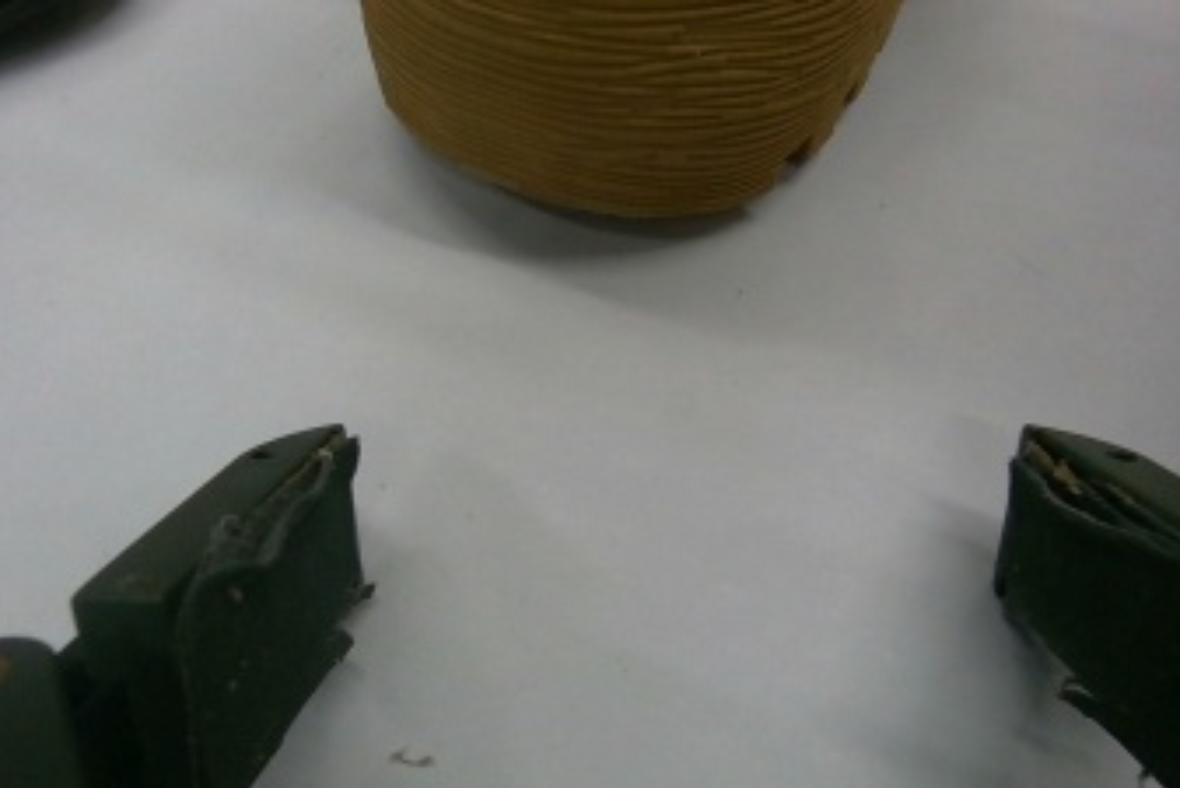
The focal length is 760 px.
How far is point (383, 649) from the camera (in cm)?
9.7
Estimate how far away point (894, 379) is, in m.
0.116
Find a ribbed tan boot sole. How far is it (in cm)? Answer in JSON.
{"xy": [625, 89], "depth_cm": 10.1}
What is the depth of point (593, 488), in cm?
10.8
